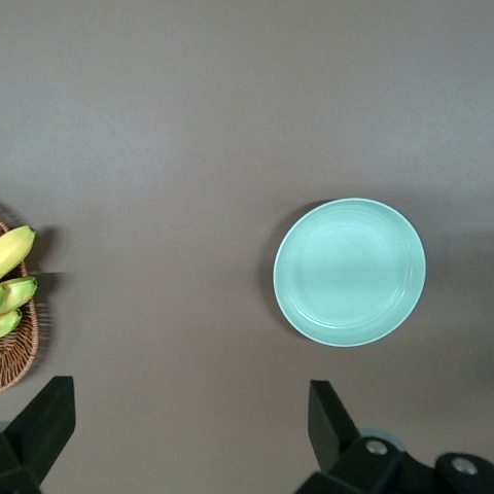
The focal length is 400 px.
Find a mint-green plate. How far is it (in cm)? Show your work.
Pixel: (350, 267)
Edges: (274, 272), (425, 272)
Apparent size = 425 - 274 = 151 px
Real size ≈ 19.6 cm
Depth = focal length * real size / apparent size = 400 * 19.6 / 151 = 51.9 cm
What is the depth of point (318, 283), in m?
0.54
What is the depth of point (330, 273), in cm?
53.6
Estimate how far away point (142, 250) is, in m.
0.53
